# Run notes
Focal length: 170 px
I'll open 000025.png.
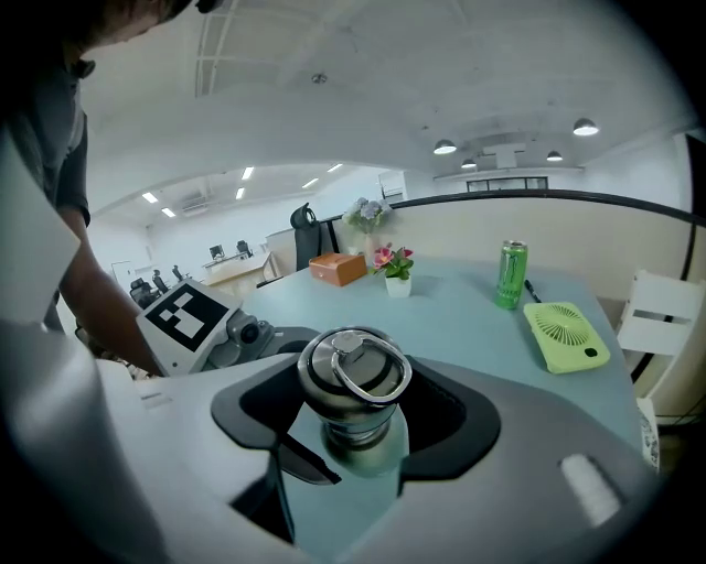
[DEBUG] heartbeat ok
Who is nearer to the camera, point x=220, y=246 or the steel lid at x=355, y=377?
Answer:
The steel lid at x=355, y=377, I think.
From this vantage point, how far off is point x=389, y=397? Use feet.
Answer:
0.2 feet.
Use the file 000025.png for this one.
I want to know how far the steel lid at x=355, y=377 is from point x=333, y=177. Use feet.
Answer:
Just about 25.2 feet.
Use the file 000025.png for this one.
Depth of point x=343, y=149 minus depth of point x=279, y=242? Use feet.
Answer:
Estimated 3.1 feet.
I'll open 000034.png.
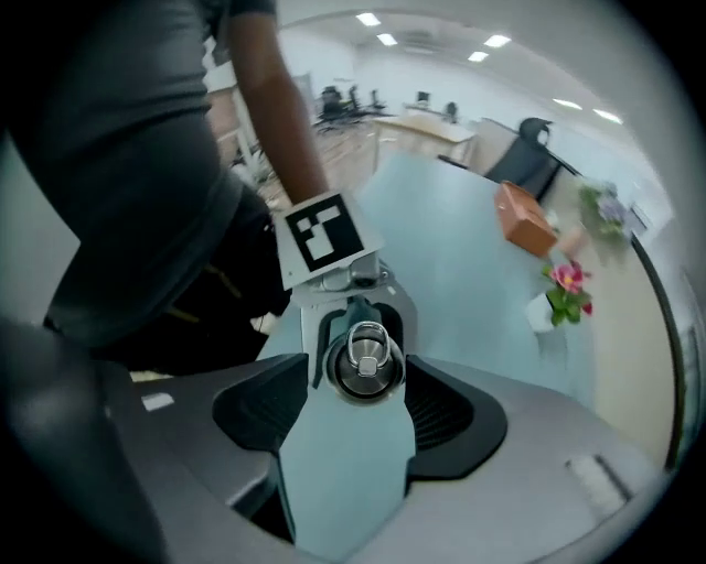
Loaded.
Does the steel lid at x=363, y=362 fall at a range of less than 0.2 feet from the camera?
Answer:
no
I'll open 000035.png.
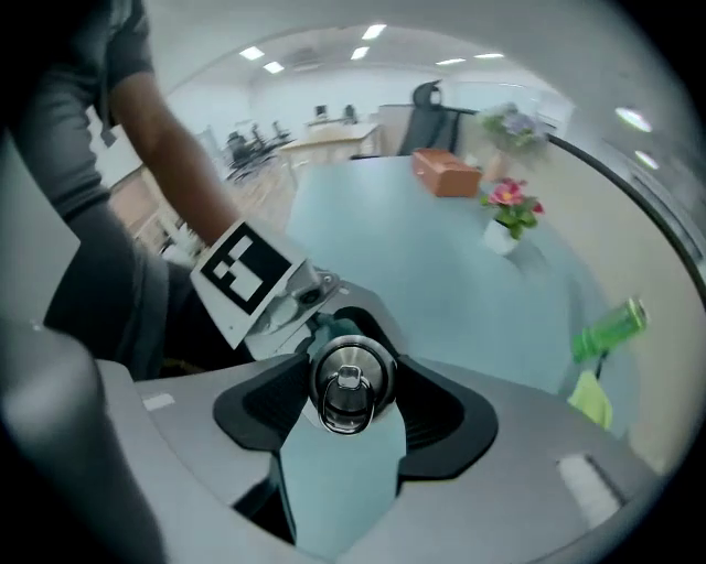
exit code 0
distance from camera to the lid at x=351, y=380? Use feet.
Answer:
About 0.3 feet from the camera.
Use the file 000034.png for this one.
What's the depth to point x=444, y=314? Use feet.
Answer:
0.9 feet.
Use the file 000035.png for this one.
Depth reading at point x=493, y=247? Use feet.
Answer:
The depth is 1.0 feet.
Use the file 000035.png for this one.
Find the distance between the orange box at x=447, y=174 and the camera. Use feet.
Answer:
The camera is 1.3 feet from the orange box at x=447, y=174.
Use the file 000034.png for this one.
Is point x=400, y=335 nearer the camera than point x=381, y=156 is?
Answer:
yes
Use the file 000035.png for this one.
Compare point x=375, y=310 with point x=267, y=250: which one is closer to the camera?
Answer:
Point x=267, y=250, I think.
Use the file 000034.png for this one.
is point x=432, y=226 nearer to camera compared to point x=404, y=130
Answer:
yes
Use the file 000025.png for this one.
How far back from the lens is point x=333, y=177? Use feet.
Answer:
21.2 feet.
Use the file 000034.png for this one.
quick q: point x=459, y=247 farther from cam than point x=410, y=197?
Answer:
no
